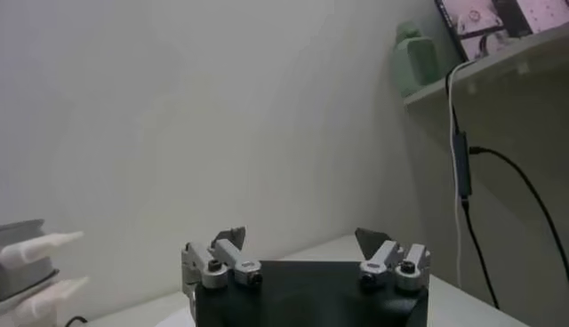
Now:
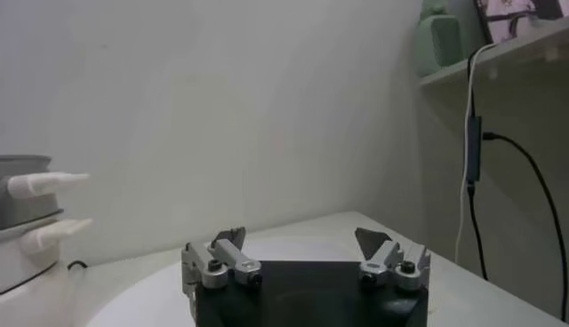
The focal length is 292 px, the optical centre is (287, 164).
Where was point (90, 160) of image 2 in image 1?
[85, 210]
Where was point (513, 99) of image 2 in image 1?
[495, 109]
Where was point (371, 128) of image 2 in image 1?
[361, 151]
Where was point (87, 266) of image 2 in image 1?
[87, 320]
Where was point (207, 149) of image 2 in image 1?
[201, 188]
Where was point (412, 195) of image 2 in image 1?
[409, 212]
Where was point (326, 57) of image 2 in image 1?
[310, 87]
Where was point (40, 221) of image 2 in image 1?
[35, 288]
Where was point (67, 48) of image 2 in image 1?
[57, 103]
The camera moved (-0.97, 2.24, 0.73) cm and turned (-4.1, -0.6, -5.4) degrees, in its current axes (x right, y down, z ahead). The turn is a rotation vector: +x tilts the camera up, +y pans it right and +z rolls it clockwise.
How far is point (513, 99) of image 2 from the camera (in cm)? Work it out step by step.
Match in image 1: (495, 109)
Lens distortion: small
Corrected for the turn = (495, 109) rotated by (4.1, 0.6, 5.4) degrees = (508, 107)
Shift in y = 107 − 99 = 8 px, too small to triangulate
Estimated depth ≈ 78.5 cm
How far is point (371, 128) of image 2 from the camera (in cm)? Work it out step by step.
Match in image 1: (361, 151)
Lens distortion: small
Corrected for the turn = (361, 151) rotated by (4.1, 0.6, 5.4) degrees = (367, 137)
Shift in y = 137 − 128 = 9 px, too small to triangulate
Estimated depth ≈ 73.9 cm
